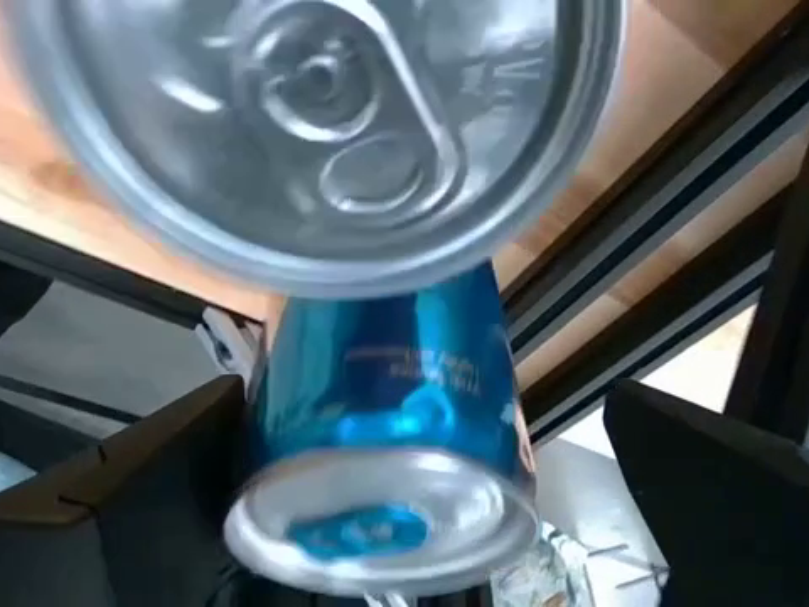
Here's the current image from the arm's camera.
The off-center distance of the can seen at (337, 140) from the gripper centerline is 1.5 centimetres left.
From the hand camera's perspective, the can seen at (337, 140) is offset from the gripper centerline by 5.2 centimetres up.
